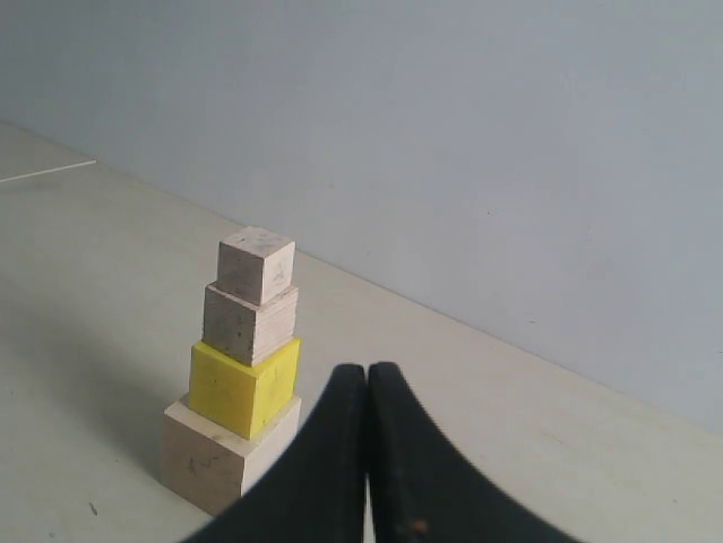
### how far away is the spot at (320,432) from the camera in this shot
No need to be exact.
The camera is 9 cm from the spot at (320,432).

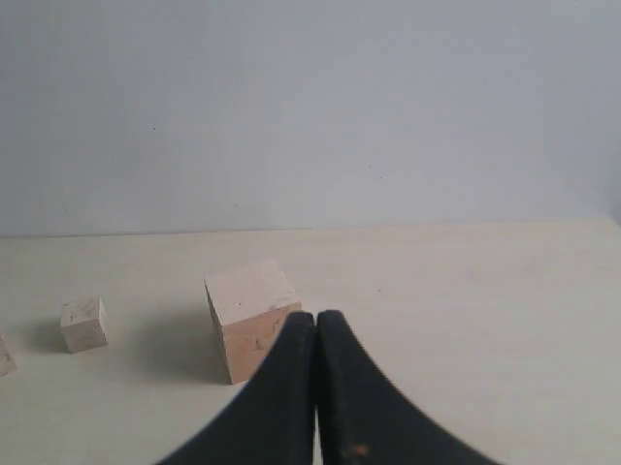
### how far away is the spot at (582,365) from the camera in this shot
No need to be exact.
The camera is 49 cm from the spot at (582,365).

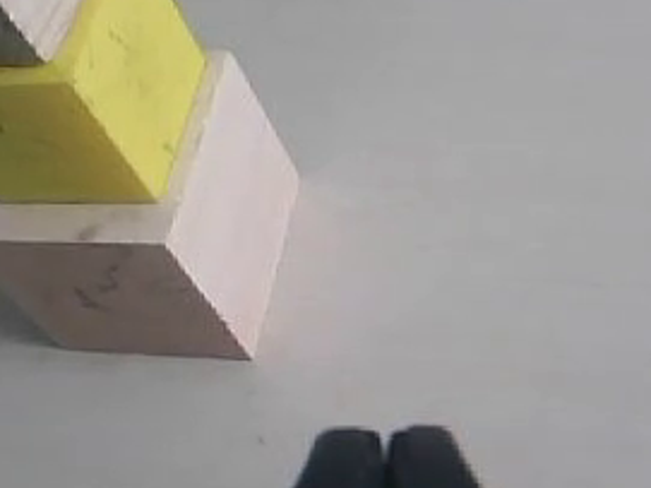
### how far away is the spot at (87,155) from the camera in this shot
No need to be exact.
The camera is 37 cm from the spot at (87,155).

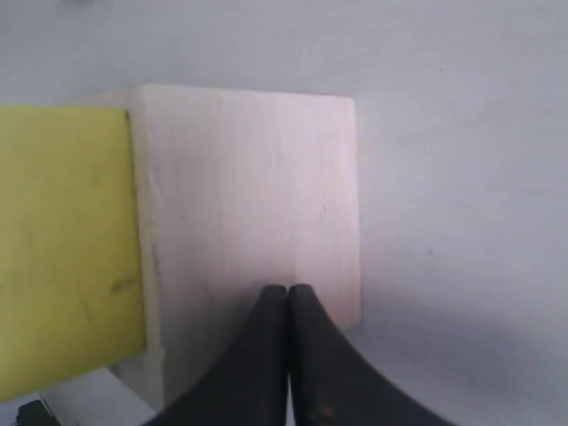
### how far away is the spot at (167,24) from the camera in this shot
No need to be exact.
The camera is 24 cm from the spot at (167,24).

